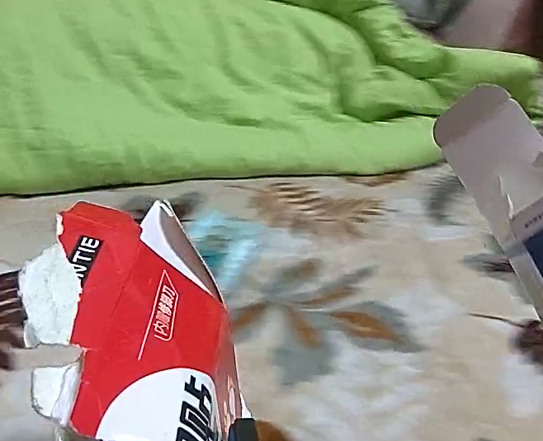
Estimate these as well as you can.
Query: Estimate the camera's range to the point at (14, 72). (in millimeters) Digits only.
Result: 523
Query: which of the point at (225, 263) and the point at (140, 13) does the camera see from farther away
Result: point at (140, 13)
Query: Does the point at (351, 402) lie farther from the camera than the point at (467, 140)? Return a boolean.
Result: true
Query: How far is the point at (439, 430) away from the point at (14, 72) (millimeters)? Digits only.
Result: 557
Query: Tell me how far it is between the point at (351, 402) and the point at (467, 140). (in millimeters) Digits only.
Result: 165
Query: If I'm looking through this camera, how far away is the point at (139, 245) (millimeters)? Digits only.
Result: 128
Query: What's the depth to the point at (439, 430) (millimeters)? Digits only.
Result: 245
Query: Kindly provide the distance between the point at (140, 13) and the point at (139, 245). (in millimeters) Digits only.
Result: 619
